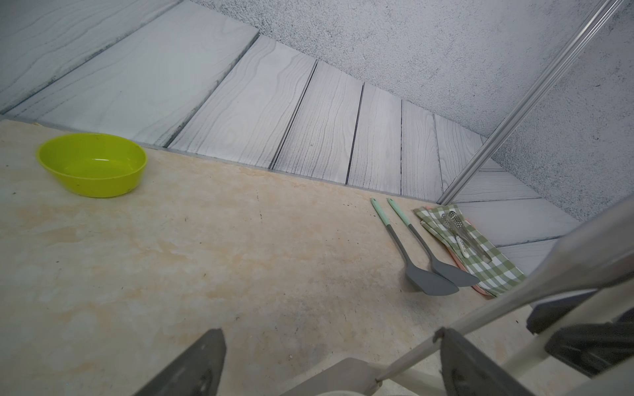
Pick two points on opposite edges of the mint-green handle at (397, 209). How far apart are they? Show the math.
Physical size: about 9.7 cm
Endpoints: (388, 198), (409, 224)
Apparent size = sqrt((409 - 388)^2 + (224 - 198)^2) = 33 px
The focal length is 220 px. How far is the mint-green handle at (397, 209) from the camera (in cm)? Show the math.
Depth = focal length * physical size / apparent size = 220 * 9.7 / 33 = 64.7 cm
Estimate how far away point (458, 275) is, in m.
0.51
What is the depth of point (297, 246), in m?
0.41
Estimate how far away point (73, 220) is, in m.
0.29
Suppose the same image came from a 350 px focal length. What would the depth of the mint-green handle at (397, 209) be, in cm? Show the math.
Depth = focal length * physical size / apparent size = 350 * 9.7 / 33 = 102.9 cm
